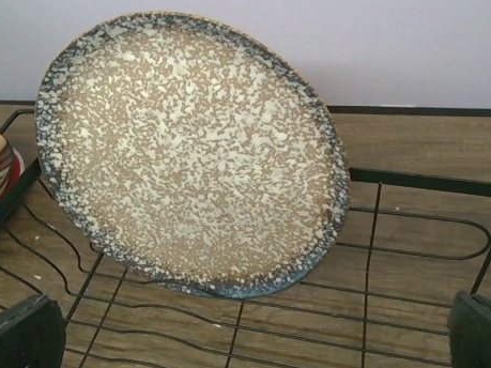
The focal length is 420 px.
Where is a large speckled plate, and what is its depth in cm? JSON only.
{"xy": [192, 154], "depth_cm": 34.6}
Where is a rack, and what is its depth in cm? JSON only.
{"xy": [343, 349], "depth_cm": 38.4}
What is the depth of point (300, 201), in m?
0.34
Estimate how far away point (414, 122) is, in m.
0.57
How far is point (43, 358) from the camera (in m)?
0.09
